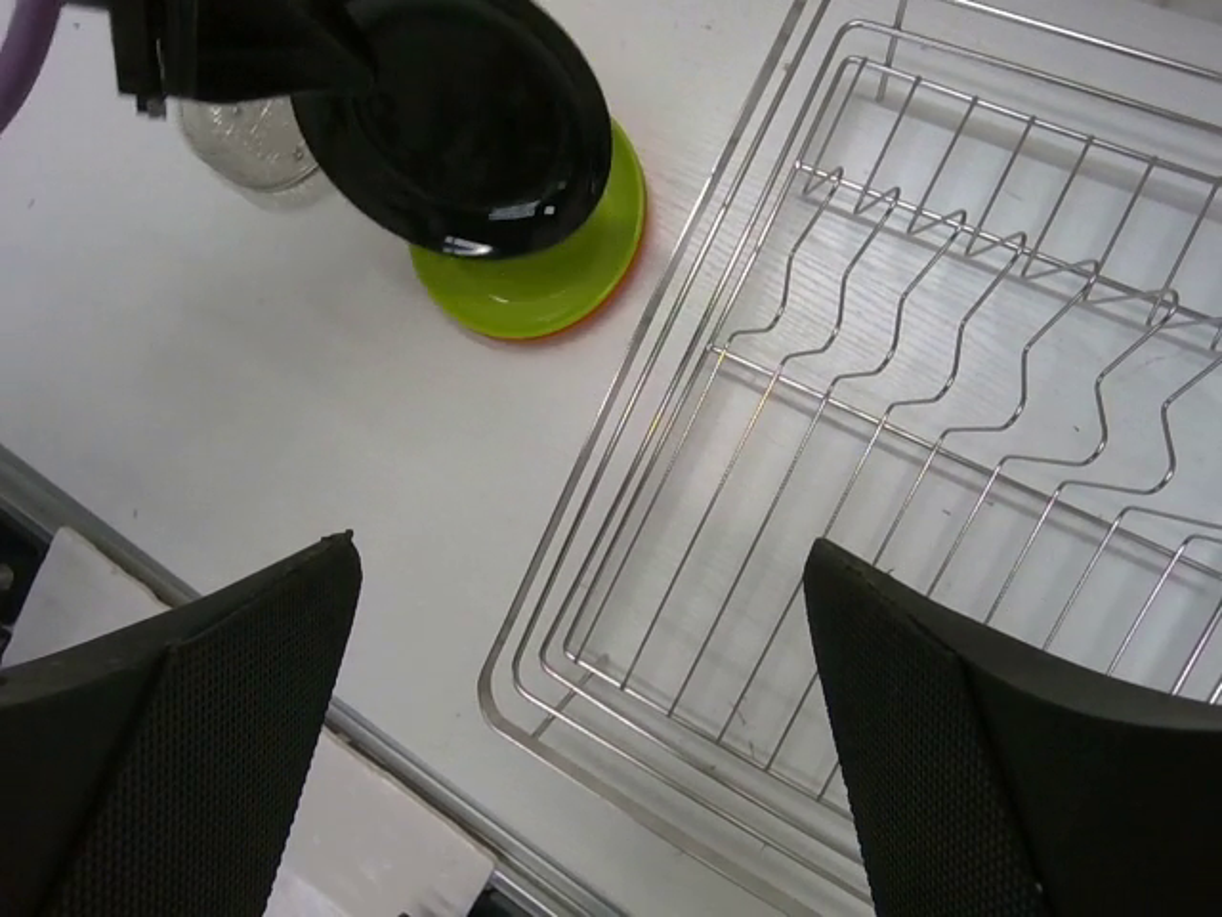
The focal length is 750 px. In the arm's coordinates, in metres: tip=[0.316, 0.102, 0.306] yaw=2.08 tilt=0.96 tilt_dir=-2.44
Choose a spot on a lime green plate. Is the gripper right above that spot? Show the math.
Lime green plate: at (537, 295)
Going straight down, the gripper lands at: (731, 521)
Gap right in the picture ≈ -0.114 m
Gap up in the picture ≈ 0.135 m
Picture right, in the arm's axes = (cos(yaw), sin(yaw)) = (cos(2.08), sin(2.08)) = (-0.487, 0.873)
Picture up, in the arm's axes = (-sin(yaw), cos(yaw)) = (-0.873, -0.487)
Move = gap right · picture right + gap up · picture up = -0.114 · (-0.487, 0.873) + 0.135 · (-0.873, -0.487) = (-0.062, -0.165) m
Target = tip + move = (0.316, 0.102) + (-0.062, -0.165) = (0.254, -0.063) m
Length of the move = √((-0.062)² + (-0.165)²) = 0.176 m
Lined up (within 0.02 m)? 0.176 ≥ 0.02, so no
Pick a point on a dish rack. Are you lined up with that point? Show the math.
Dish rack: at (927, 339)
Going straight down, the gripper lands at: (731, 521)
Gap right in the picture ≈ 0.107 m
Gap up in the picture ≈ 0.101 m
Picture right, in the arm's axes = (cos(yaw), sin(yaw)) = (cos(2.08), sin(2.08)) = (-0.487, 0.873)
Picture up, in the arm's axes = (-sin(yaw), cos(yaw)) = (-0.873, -0.487)
Move = gap right · picture right + gap up · picture up = 0.107 · (-0.487, 0.873) + 0.101 · (-0.873, -0.487) = (-0.140, 0.044) m
Target = tip + move = (0.316, 0.102) + (-0.140, 0.044) = (0.176, 0.146) m
Length of the move = √((-0.140)² + 0.044²) = 0.147 m
Lined up (within 0.02 m)? 0.147 ≥ 0.02, so no
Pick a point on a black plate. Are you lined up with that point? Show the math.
Black plate: at (478, 148)
Going straight down, the gripper lands at: (731, 521)
Gap right in the picture ≈ -0.116 m
Gap up in the picture ≈ 0.188 m
Picture right, in the arm's axes = (cos(yaw), sin(yaw)) = (cos(2.08), sin(2.08)) = (-0.487, 0.873)
Picture up, in the arm's axes = (-sin(yaw), cos(yaw)) = (-0.873, -0.487)
Move = gap right · picture right + gap up · picture up = -0.116 · (-0.487, 0.873) + 0.188 · (-0.873, -0.487) = (-0.108, -0.193) m
Target = tip + move = (0.316, 0.102) + (-0.108, -0.193) = (0.208, -0.091) m
Length of the move = √((-0.108)² + (-0.193)²) = 0.221 m
Lined up (within 0.02 m)? 0.221 ≥ 0.02, so no
